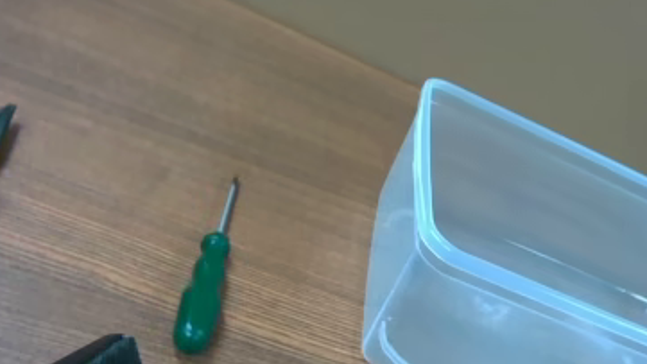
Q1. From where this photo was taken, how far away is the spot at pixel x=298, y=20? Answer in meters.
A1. around 0.606 m

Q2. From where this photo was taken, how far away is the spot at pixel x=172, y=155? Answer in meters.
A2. around 0.384 m

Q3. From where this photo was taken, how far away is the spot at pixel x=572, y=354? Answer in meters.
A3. around 0.264 m

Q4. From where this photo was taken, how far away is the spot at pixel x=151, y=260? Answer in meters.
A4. around 0.315 m

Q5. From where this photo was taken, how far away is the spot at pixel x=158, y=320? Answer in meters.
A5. around 0.289 m

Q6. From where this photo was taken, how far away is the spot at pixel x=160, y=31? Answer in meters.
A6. around 0.498 m

